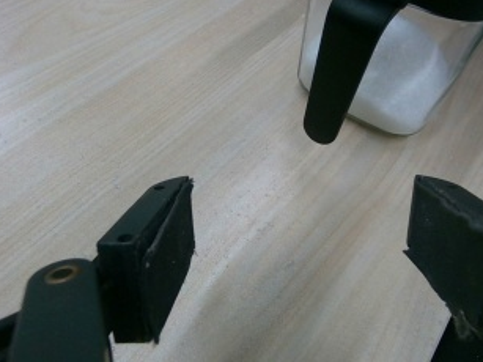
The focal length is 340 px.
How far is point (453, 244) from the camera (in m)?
0.076
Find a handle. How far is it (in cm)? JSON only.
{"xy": [367, 3], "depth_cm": 10.5}
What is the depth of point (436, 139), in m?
0.175
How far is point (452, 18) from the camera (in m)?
0.111
